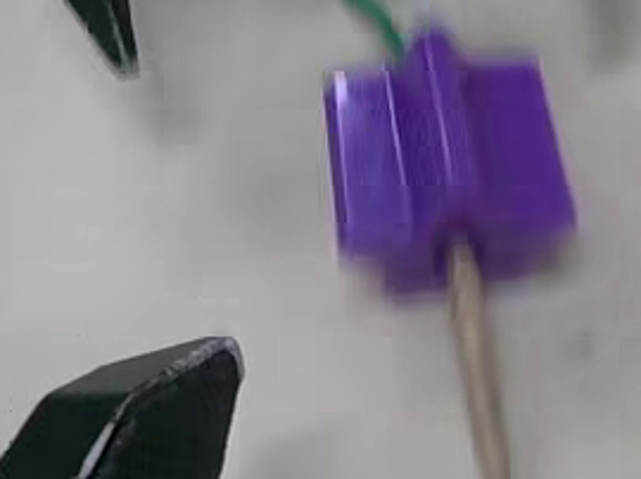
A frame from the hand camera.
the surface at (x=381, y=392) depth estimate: 13.7 centimetres
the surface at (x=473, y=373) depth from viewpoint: 13.5 centimetres
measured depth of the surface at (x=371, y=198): 13.1 centimetres
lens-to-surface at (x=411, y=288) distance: 14.3 centimetres
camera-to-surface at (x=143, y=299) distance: 15.0 centimetres
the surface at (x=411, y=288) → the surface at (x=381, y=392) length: 1.7 centimetres
